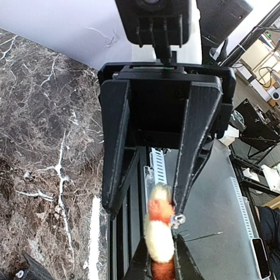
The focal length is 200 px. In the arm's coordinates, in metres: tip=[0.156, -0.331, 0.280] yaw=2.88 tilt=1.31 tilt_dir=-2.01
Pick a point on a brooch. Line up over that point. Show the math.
Brooch: pixel (177, 221)
Where the gripper would land: (65, 279)
Error right in the image ≈ -0.003 m
Error up in the image ≈ 0.004 m
Image right, in the arm's axes = (cos(yaw), sin(yaw)) = (cos(2.88), sin(2.88)) = (-0.966, 0.259)
Image up, in the arm's axes = (-sin(yaw), cos(yaw)) = (-0.259, -0.966)
Move = error right * image right + error up * image up = -0.003 * (-0.966, 0.259) + 0.004 * (-0.259, -0.966) = (0.002, -0.005) m
Goal = tip + move = (0.156, -0.331) + (0.002, -0.005) = (0.158, -0.336) m
Length of the move = sqrt(0.002^2 + (-0.005)^2) = 0.005 m
Lined up before moving (within 0.02 m)? 0.005 < 0.02, so yes
